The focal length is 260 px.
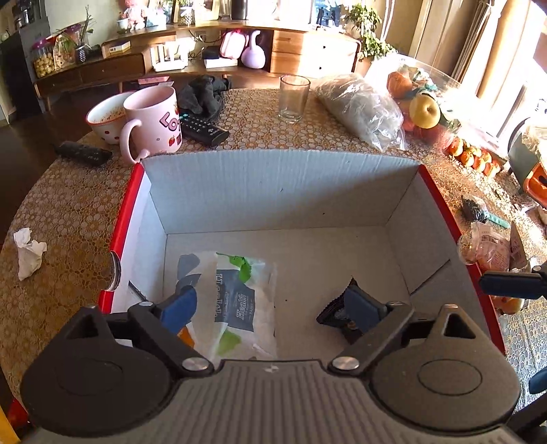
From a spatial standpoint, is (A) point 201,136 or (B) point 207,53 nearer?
(A) point 201,136

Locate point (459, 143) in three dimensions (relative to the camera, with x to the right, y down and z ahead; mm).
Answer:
(421, -187, 436)

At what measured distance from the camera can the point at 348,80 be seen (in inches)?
17.36

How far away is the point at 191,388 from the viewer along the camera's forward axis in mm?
49

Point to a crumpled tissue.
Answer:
(29,251)

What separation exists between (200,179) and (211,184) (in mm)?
12

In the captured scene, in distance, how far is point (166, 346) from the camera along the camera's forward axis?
2.53 inches

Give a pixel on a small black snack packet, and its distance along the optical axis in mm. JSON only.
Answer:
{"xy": [337, 309], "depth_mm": 210}

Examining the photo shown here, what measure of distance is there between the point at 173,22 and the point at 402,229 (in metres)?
1.86

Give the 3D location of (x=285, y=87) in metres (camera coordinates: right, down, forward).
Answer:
(0.025, -0.235, 0.386)

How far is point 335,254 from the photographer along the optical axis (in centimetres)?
28.0

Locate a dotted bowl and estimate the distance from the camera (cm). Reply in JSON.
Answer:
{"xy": [105, 115], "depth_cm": 37.2}

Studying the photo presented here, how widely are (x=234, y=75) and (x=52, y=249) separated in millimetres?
1508

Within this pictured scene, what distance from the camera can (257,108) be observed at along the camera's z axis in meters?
0.46

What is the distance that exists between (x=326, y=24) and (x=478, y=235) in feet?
5.48

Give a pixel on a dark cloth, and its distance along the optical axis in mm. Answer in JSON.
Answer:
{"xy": [204, 92], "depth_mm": 408}

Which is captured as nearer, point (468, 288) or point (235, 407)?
point (235, 407)

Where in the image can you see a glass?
[293,97]

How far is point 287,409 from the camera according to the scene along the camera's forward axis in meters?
0.04

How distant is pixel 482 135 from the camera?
1.503 feet

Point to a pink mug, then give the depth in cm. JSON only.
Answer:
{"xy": [154, 119], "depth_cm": 29.9}

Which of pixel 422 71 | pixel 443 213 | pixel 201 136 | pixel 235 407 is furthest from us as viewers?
pixel 422 71

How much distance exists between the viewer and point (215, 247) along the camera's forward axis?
0.893ft
